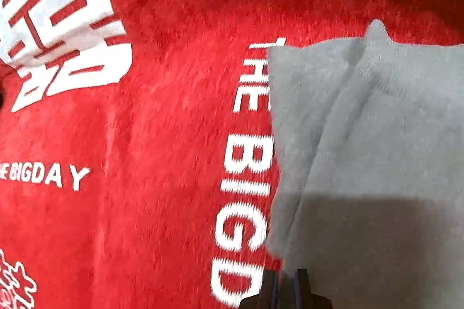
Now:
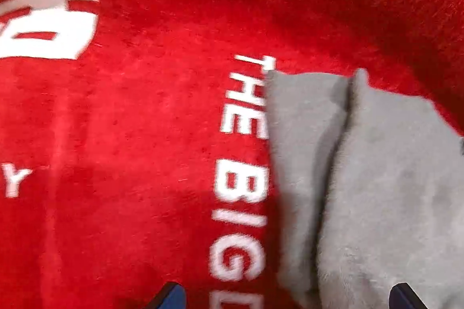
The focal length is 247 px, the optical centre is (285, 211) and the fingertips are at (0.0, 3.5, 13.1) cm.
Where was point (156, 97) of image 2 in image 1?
[178, 96]
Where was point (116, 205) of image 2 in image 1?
[147, 190]
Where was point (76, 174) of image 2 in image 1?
[121, 168]
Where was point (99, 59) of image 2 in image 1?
[139, 77]
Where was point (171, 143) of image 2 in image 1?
[188, 132]
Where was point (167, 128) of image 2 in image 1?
[186, 119]
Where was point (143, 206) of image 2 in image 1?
[164, 188]
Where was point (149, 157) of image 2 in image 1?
[172, 146]
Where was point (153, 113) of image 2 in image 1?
[175, 110]
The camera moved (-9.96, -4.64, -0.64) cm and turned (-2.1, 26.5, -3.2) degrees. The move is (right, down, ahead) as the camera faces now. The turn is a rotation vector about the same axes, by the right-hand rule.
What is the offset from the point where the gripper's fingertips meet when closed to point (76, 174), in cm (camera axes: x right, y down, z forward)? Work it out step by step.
Match in image 1: (121, 168)
Lens distortion: too large to triangulate
Depth ~ 11.7 cm
Right of the camera ~ -13.8 cm
Down from the camera ~ -2.4 cm
From the fingertips = (right, down, depth) - fingertips = (-13.8, -2.4, 11.7) - (0.0, 3.5, 13.1) = (-13.8, -5.9, -1.4) cm
Between the fingers? no
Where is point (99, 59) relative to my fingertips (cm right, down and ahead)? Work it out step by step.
Match in image 1: (139, 77)
Lens distortion: too large to triangulate
Depth ~ 12.4 cm
Right of the camera ~ -14.7 cm
Down from the camera ~ -12.0 cm
From the fingertips = (right, down, depth) - fingertips = (-14.7, -12.0, 12.4) - (0.0, 3.5, 13.1) = (-14.7, -15.5, -0.7) cm
Between the fingers? no
